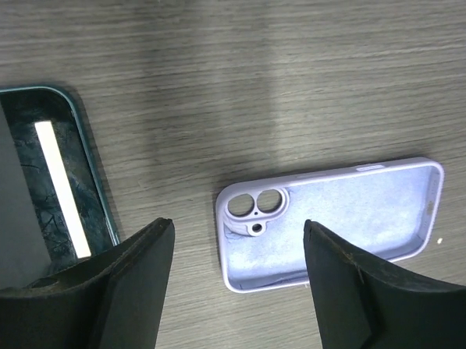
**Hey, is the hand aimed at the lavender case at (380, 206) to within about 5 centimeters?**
Nope

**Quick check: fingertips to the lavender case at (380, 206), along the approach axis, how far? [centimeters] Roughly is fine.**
Around 4 centimeters forward.

